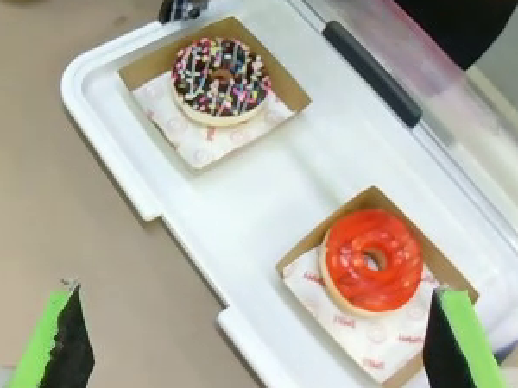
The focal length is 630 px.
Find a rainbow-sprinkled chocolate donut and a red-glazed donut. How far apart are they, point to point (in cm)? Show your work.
Rainbow-sprinkled chocolate donut: pixel (218, 76), depth ≈ 58.8 cm
Red-glazed donut: pixel (365, 238), depth ≈ 52.3 cm
Offset across the image ≈ 19.2 cm
Depth offset = 58.8 − 52.3 = 6.5 cm
Total distance = √(offset across the image² + depth offset²) = √(19.2² + 6.5²) = 20.3 cm
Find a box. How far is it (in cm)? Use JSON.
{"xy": [372, 197], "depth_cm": 55.6}
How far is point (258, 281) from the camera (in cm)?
52.2
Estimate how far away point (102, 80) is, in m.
0.590
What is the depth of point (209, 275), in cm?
50.5
